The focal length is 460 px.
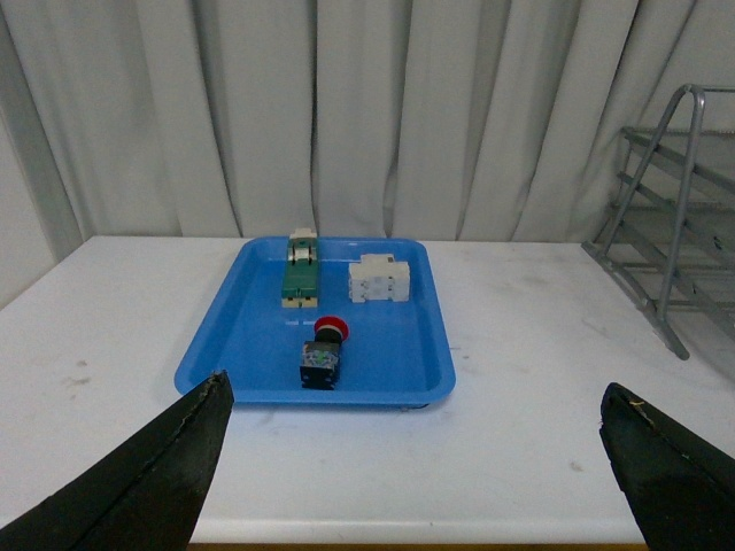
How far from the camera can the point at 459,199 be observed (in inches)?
27.81

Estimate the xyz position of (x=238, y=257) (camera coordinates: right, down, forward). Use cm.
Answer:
(-17.6, -3.3, 62.8)

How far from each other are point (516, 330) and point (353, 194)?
0.31 meters

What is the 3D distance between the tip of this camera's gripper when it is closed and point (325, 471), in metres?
0.32

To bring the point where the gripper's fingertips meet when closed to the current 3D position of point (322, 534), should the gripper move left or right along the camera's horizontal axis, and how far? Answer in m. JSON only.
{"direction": "left", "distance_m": 0.042}

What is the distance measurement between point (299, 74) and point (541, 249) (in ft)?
1.51

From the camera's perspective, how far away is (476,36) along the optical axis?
1.884 ft

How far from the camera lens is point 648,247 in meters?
0.61

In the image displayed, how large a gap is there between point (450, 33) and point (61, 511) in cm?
63.0

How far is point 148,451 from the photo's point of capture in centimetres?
7.3

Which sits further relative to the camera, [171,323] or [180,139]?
[180,139]

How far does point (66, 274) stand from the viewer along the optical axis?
631 mm

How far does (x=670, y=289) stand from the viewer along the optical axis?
0.55 metres

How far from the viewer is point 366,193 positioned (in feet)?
2.29

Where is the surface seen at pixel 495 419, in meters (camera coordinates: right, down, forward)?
(0.123, 0.132, 0.437)

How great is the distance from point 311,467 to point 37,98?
60.8 centimetres

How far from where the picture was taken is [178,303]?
581 millimetres

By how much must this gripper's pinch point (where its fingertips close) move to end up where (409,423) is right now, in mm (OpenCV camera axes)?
(31, 111, 329)

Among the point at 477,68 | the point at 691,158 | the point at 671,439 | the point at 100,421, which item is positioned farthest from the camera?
the point at 477,68

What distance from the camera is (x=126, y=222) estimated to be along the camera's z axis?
2.380 feet

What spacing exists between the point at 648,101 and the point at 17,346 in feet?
2.77

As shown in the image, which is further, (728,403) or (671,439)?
(728,403)

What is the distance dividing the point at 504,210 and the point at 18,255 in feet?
2.30

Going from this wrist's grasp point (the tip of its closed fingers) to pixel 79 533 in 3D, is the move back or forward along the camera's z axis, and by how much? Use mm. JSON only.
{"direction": "back", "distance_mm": 43}

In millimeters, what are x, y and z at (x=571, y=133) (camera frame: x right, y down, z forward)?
(286, -208, 638)

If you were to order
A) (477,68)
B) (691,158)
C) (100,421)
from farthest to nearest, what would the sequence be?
(477,68) > (691,158) > (100,421)

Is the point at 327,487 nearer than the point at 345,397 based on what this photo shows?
Yes
